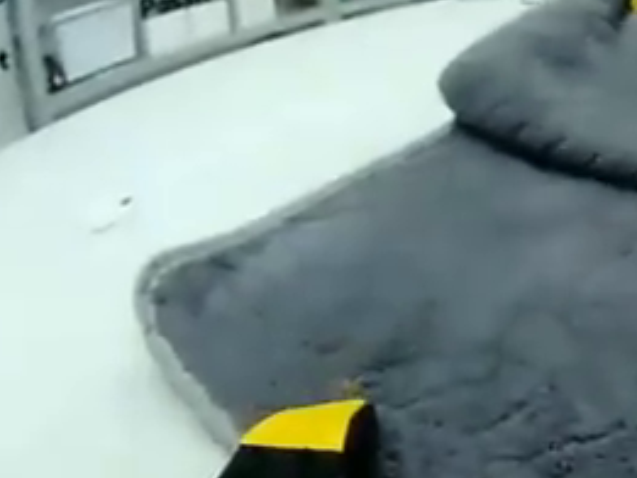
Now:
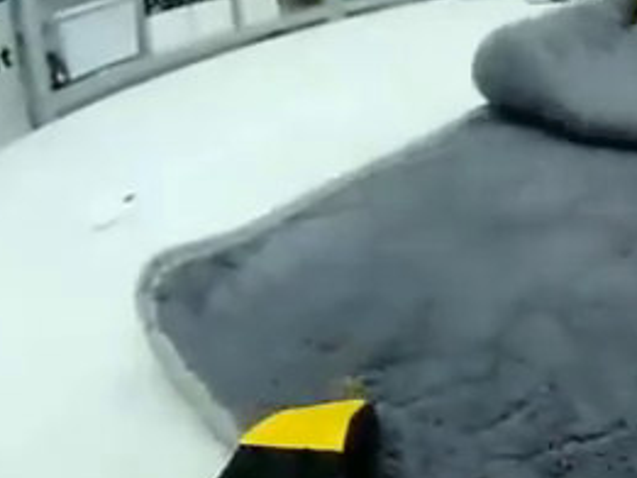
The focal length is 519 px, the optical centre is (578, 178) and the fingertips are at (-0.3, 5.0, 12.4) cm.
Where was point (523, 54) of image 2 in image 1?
[507, 61]
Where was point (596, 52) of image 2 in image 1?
[584, 55]
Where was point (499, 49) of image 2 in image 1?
[481, 57]
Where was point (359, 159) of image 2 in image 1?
[358, 161]
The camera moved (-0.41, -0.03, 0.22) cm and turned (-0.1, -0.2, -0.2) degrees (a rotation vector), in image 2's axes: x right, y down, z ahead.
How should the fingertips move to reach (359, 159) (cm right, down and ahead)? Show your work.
In image 1: (358, 161)
Lens distortion: too large to triangulate
Depth ≈ 28.2 cm
Right of the camera ≈ -12.6 cm
Down from the camera ≈ -1.1 cm
From the fingertips = (right, down, depth) - fingertips = (-12.6, -1.1, 28.2) - (-0.3, 5.0, 12.4) = (-12.3, -6.1, 15.8) cm
Would closing now pinch that exact spot? no
